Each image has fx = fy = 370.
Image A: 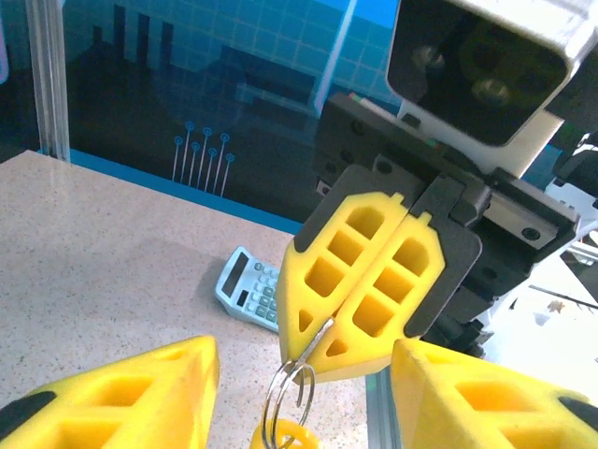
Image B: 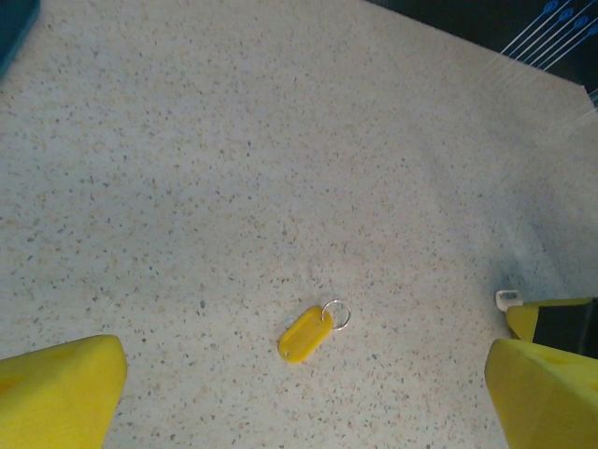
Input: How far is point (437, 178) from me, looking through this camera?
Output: roughly 39.6 centimeters
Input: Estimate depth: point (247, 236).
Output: roughly 27.6 centimeters
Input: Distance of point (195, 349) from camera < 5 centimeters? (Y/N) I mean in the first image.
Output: N
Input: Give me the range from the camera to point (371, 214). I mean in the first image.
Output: roughly 12.4 centimeters
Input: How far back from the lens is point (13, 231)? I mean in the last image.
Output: roughly 21.5 centimeters
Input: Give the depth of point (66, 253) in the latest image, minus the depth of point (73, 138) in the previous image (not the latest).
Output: -54.9 centimeters
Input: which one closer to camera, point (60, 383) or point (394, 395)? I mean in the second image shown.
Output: point (60, 383)
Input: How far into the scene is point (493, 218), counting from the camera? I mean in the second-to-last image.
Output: roughly 13.8 centimeters
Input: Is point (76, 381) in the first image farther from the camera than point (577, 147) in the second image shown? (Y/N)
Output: N
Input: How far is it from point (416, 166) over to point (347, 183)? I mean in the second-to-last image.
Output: roughly 2.8 centimeters
